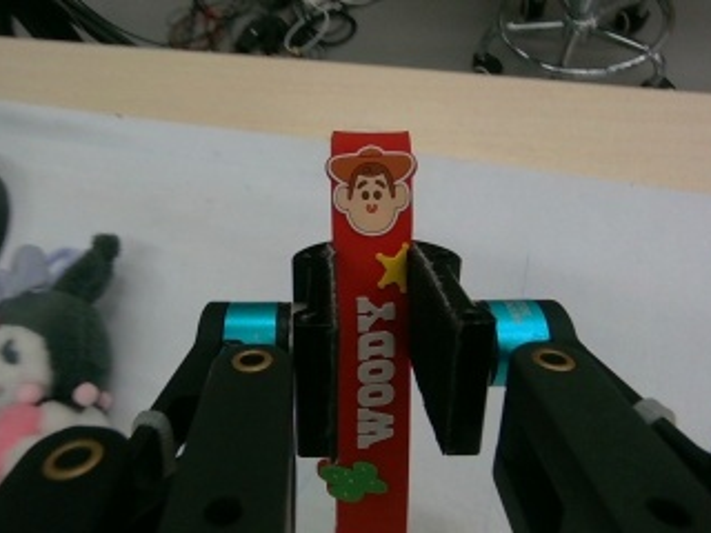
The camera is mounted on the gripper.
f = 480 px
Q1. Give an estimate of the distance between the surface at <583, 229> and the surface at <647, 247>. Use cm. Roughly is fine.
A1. 3

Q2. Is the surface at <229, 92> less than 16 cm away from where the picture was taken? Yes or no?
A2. No.

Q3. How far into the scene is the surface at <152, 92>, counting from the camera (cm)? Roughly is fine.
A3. 36

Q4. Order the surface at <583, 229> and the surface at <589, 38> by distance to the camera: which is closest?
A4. surface at <583, 229>

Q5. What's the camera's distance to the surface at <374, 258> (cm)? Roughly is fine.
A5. 10

